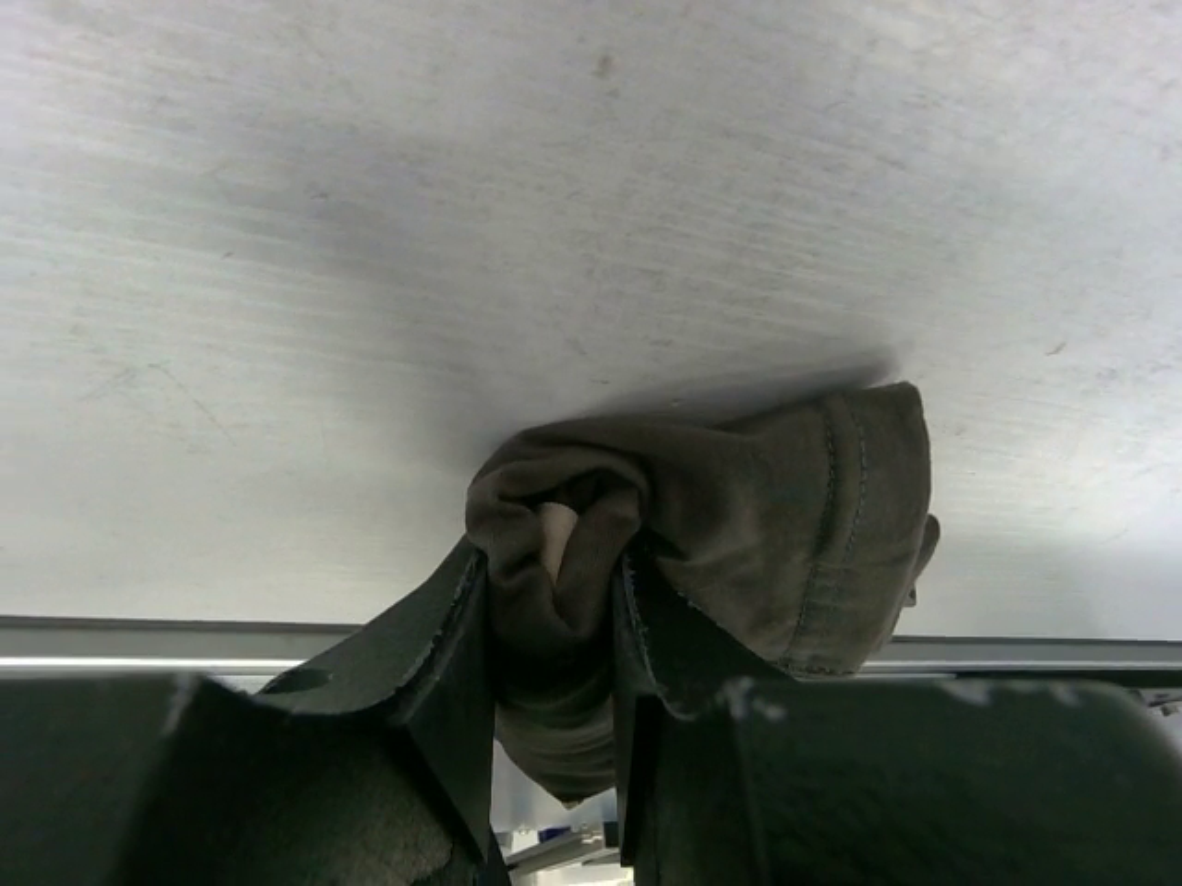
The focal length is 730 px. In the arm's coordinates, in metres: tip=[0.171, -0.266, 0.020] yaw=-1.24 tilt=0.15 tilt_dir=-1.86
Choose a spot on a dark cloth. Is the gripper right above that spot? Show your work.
Dark cloth: pixel (785, 515)
Spot straight below the gripper: (562, 534)
Offset right in the picture ≈ 0.041 m
Offset up in the picture ≈ 0.017 m
Picture right, in the arm's axes = (cos(yaw), sin(yaw)) = (cos(-1.24), sin(-1.24)) = (0.325, -0.946)
Picture up, in the arm's axes = (-sin(yaw), cos(yaw)) = (0.946, 0.325)
Move = offset right × picture right + offset up × picture up = 0.041 × (0.325, -0.946) + 0.017 × (0.946, 0.325) = (0.029, -0.033) m
Target = tip + move = (0.171, -0.266) + (0.029, -0.033) = (0.200, -0.299) m
Distance to move = √(0.029² + (-0.033)²) = 0.044 m
Lined up (within 0.02 m)? 0.044 ≥ 0.02, so no
